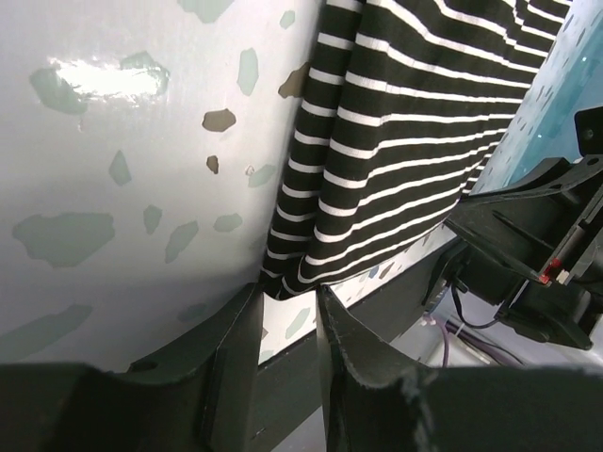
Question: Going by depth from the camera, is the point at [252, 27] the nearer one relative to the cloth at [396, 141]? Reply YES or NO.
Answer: YES.

